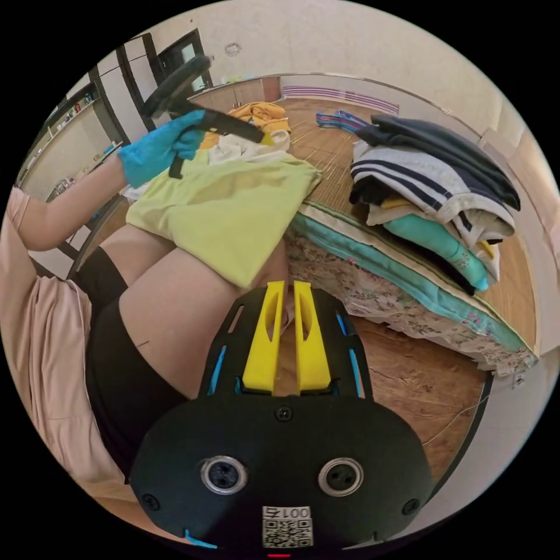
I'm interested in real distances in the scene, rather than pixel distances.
What's the as-the-crow-flies distance from pixel (160, 349) to pixel (180, 255)?
Answer:
About 13.2 centimetres.
What's the as-the-crow-flies distance from pixel (339, 277) to pixel (268, 173)?
Answer:
About 31.0 centimetres.
What's the as-the-crow-flies distance from pixel (149, 198) to pixel (326, 210)?
Answer:
About 51.7 centimetres.
How much farther away does pixel (149, 198) sit than pixel (180, 255)?
Answer:
About 15.7 centimetres.
Compute the depth difference, pixel (339, 277) minus pixel (268, 173).
Answer:
About 10.2 centimetres.
